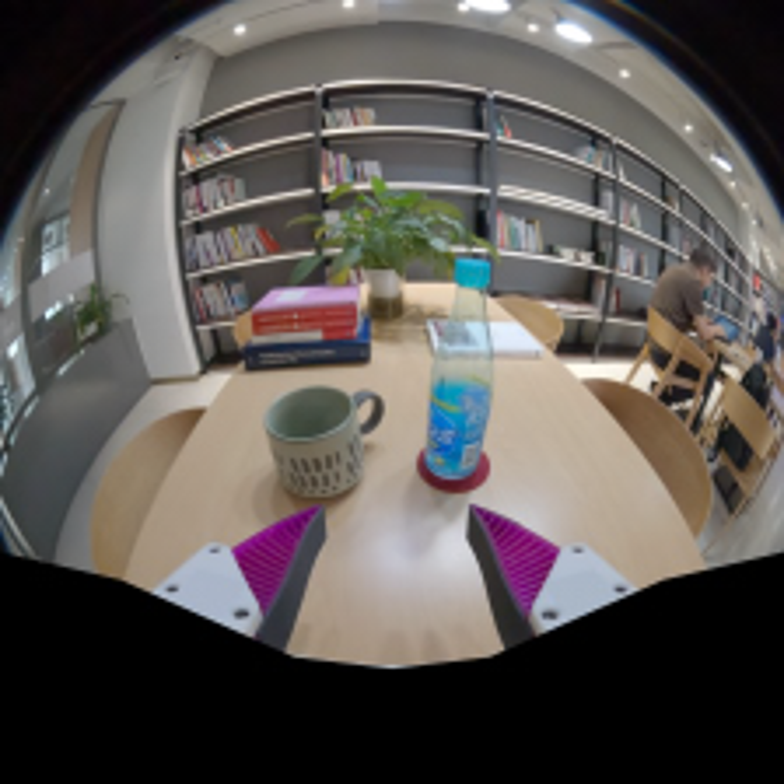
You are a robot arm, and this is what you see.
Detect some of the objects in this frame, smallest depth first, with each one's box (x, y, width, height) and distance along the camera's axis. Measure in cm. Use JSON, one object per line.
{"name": "clear plastic bottle", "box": [424, 259, 70, 221], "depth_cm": 25.4}
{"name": "red round coaster", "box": [416, 452, 74, 42], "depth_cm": 33.3}
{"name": "green ceramic mug", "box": [266, 385, 119, 112], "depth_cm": 36.1}
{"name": "red book", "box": [252, 287, 108, 42], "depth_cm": 54.8}
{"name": "dark blue book", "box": [242, 315, 129, 56], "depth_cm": 55.4}
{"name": "green potted plant", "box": [290, 178, 207, 140], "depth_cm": 59.5}
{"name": "open white book", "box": [427, 318, 115, 39], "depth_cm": 62.0}
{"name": "wooden chair", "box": [234, 312, 18, 34], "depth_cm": 88.0}
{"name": "wooden chair", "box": [497, 294, 67, 56], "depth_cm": 94.9}
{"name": "red book", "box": [256, 228, 24, 28], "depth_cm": 174.9}

